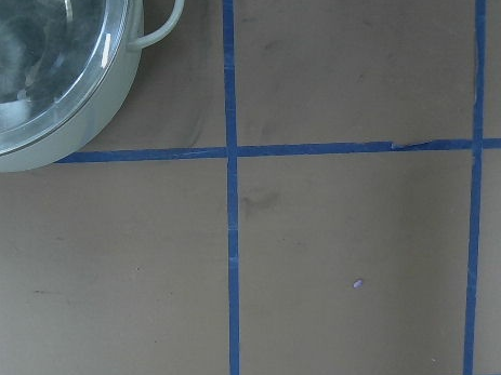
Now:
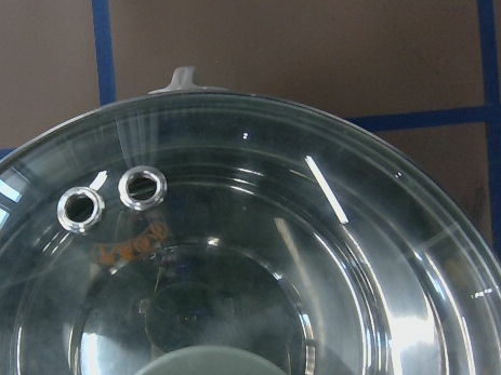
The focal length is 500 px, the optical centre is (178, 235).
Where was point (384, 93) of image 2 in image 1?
out of view
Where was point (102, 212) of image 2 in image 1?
out of view
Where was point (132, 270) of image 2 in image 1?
out of view
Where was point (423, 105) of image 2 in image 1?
out of view
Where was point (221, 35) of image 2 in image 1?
out of view
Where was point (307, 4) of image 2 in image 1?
out of view
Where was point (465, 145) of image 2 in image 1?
out of view
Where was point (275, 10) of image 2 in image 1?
out of view
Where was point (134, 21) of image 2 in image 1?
out of view
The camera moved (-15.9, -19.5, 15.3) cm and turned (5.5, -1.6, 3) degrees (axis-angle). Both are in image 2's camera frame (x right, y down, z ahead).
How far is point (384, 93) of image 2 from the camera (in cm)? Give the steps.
Match in image 1: out of view, so can't triangulate
Estimated depth: about 31.2 cm
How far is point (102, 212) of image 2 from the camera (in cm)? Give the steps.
Match in image 1: out of view, so can't triangulate
Estimated depth: about 23.4 cm
